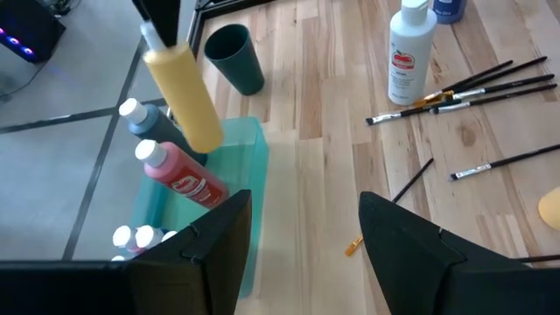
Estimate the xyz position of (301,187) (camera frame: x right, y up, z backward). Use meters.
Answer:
(0.029, -0.041, -0.421)

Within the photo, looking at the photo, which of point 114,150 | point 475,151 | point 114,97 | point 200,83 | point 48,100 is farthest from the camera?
point 48,100

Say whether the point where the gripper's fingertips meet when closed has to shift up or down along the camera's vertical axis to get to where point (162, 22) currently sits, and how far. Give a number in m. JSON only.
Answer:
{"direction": "up", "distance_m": 0.147}

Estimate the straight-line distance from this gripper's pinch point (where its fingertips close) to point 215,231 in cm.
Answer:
4.6

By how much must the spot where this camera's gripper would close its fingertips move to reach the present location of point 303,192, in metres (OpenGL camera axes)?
(0.021, -0.029, -0.307)

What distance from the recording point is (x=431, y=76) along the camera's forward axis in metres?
0.43

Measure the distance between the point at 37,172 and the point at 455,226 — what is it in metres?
2.57

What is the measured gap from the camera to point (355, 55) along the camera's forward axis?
0.50m

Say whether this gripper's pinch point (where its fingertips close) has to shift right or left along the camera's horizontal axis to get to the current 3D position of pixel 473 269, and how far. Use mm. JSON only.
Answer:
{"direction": "right", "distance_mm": 27}

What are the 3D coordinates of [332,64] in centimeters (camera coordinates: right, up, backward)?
(9.1, 17.1, -50.6)

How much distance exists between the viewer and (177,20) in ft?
0.88

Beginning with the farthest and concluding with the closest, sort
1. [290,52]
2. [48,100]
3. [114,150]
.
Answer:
[48,100] → [114,150] → [290,52]

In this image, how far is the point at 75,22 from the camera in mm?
2893

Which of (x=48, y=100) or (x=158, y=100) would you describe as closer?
(x=158, y=100)

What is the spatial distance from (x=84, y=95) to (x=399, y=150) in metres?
2.60

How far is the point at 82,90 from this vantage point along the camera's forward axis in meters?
2.29

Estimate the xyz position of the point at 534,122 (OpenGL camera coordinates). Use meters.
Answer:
(0.325, 0.048, -0.361)

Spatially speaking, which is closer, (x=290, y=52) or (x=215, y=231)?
(x=215, y=231)

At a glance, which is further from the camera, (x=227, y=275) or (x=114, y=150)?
(x=114, y=150)

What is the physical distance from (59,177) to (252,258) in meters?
2.11

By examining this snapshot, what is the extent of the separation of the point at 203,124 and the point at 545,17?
1.713 feet

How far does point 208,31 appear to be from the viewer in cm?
66.2

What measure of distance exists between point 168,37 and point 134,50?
8.080ft

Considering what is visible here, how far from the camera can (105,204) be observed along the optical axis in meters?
1.66

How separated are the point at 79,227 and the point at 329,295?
5.964 feet

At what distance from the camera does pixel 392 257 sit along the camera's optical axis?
0.08 m

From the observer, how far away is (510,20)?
0.43 m
